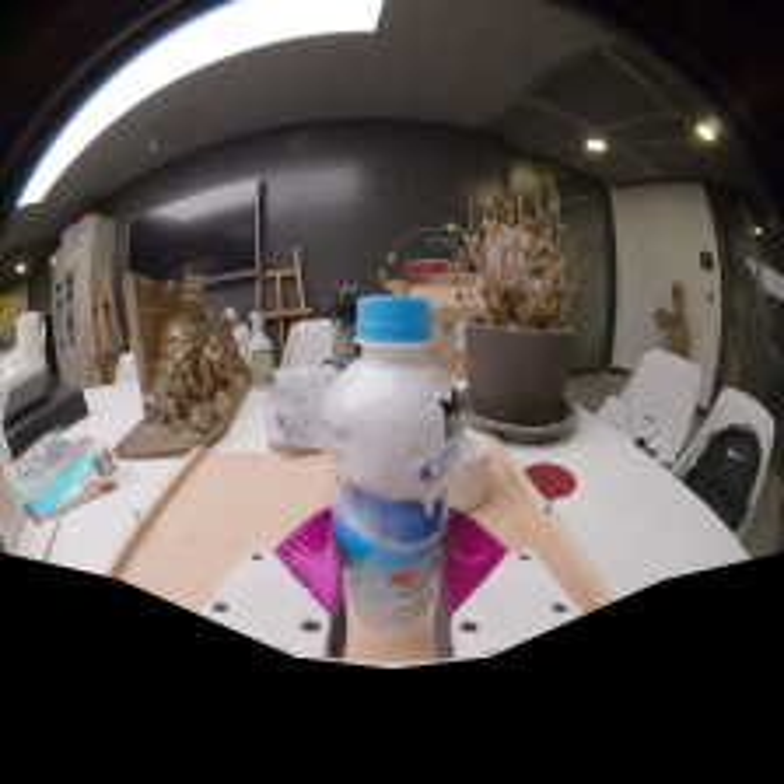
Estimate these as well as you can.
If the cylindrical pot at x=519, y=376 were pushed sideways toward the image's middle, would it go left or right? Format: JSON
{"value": "left"}
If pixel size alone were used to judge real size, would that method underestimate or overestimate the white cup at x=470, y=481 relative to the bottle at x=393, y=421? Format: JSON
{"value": "underestimate"}
